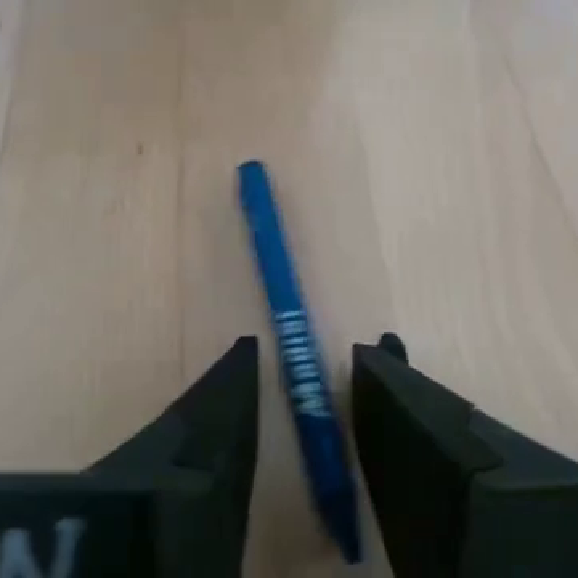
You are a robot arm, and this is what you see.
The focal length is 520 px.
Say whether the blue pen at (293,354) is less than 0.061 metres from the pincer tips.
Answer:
yes
